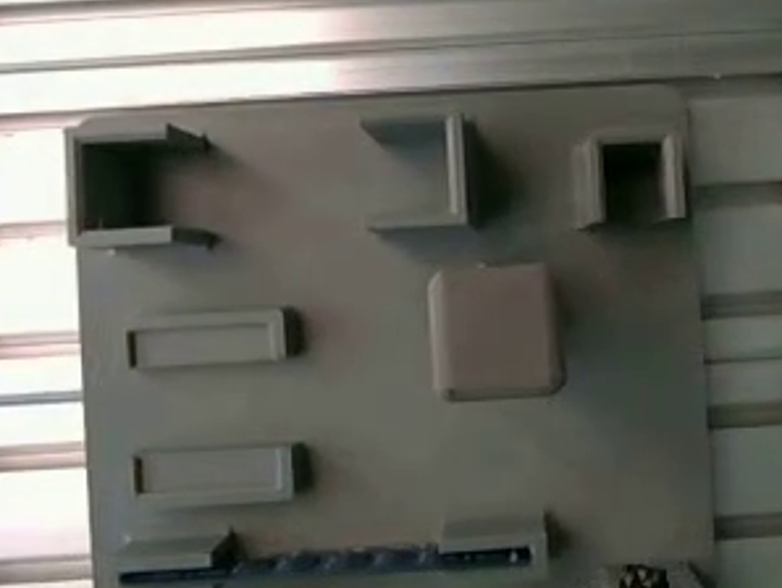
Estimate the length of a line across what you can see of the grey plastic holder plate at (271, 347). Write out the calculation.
Physical span ≈ 21.7 cm
Edges: (85, 414), (700, 378)
Span in pixels = √((700 − 85)² + (414 − 378)²) = 616 px
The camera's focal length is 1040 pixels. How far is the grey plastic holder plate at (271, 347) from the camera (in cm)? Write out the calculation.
Distance from the camera = focal length × physical span / span in pixels = 1040 × 21.7 / 616 = 36.6 cm
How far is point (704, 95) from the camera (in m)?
0.378
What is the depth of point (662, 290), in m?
0.370
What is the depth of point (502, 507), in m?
0.365
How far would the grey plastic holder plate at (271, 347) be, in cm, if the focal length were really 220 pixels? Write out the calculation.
Distance from the camera = focal length × physical span / span in pixels = 220 × 21.7 / 616 = 7.8 cm
